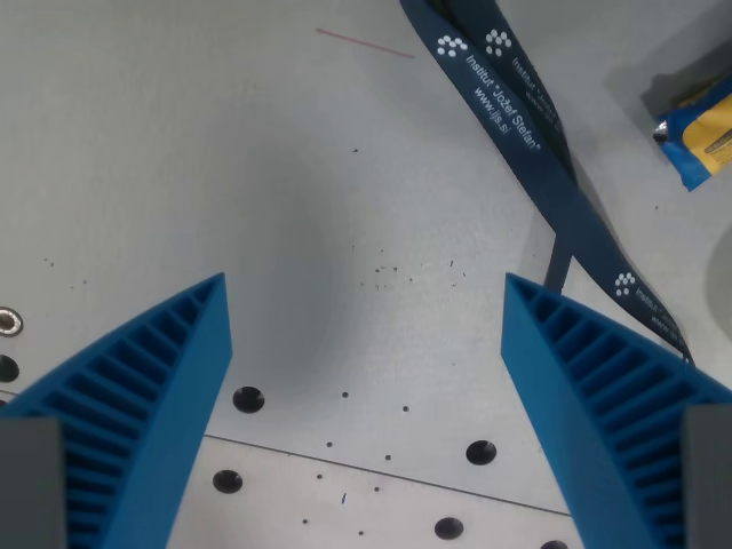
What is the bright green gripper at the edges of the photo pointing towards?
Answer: The gripper is blue, not green.
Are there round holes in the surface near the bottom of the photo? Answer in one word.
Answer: Yes
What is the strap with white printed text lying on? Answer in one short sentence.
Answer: The strap is lying on a grey surface.
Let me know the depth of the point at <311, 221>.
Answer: 35.1 cm
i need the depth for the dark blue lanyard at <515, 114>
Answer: 32.3 cm
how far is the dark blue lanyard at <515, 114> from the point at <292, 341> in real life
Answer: 16.6 cm
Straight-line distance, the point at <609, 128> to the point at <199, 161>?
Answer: 19.7 cm
